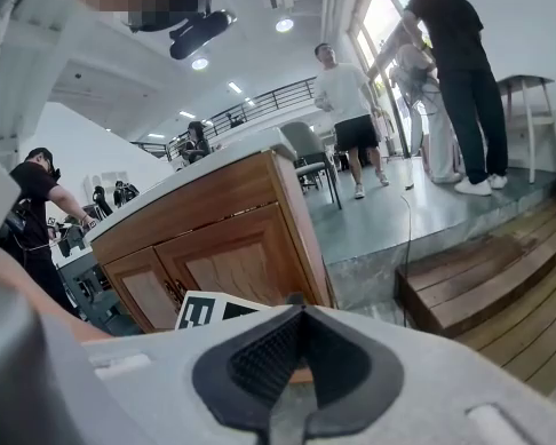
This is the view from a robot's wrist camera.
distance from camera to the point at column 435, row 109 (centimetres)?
95.4 cm, roughly.
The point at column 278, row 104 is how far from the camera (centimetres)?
About 541.2 cm.
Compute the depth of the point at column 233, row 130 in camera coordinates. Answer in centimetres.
Looks like 588.7 cm.
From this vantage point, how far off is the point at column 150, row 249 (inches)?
Depth: 12.9 in.
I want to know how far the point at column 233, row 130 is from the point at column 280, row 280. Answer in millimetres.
It's about 6768 mm.
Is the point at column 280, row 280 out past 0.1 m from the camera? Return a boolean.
true
